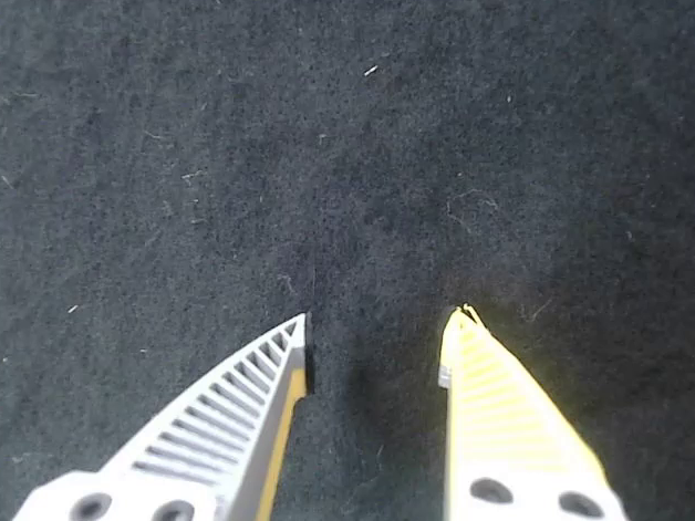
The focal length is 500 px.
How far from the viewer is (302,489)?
5.35 inches

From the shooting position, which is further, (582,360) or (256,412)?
(582,360)

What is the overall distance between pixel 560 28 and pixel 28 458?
199mm

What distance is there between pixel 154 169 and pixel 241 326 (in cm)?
5.7

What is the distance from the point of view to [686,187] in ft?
0.427

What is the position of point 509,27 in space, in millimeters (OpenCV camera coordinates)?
(46, -66, 143)

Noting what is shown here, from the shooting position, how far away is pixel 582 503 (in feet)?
0.241

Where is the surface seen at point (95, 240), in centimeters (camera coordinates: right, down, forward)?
(-7.9, -0.6, 15.7)

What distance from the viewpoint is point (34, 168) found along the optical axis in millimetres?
165

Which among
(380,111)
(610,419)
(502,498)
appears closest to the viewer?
(502,498)

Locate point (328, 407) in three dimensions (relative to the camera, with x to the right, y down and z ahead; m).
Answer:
(-0.005, 0.040, 0.138)

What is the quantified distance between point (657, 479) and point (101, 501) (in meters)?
0.122

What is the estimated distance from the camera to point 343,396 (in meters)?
0.137

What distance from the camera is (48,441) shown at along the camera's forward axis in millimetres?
150

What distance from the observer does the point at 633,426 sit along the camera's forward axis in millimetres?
125

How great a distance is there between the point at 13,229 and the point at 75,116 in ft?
0.138

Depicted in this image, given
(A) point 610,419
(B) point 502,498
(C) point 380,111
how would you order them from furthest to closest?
1. (C) point 380,111
2. (A) point 610,419
3. (B) point 502,498

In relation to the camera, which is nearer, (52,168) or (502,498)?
(502,498)

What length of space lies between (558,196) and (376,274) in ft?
0.172

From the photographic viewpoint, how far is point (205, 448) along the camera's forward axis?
8.6cm

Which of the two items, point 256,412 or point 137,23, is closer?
point 256,412

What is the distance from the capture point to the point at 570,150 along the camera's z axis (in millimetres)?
136

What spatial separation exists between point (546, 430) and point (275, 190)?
0.096 meters
